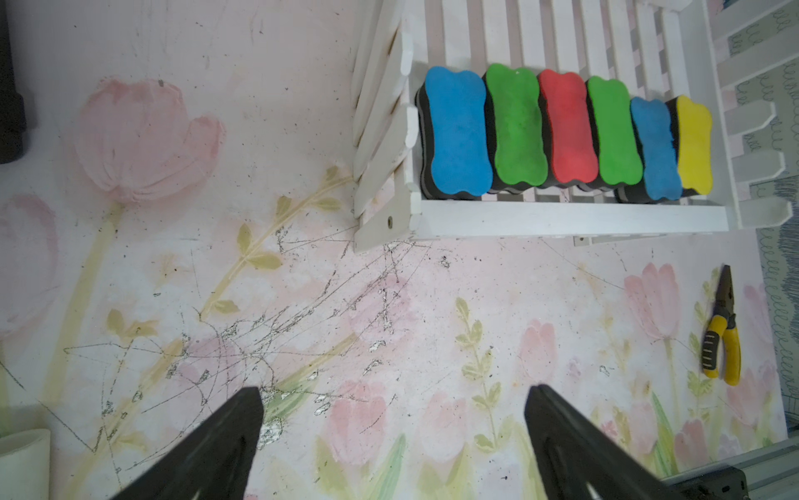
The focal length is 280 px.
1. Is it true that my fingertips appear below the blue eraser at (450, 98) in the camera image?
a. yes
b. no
a
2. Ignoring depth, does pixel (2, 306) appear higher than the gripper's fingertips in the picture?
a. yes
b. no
a
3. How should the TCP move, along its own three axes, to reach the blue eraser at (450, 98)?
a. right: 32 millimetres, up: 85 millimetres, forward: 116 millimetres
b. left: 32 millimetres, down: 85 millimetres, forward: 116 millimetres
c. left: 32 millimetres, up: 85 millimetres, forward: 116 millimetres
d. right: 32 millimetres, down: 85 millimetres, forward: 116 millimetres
a
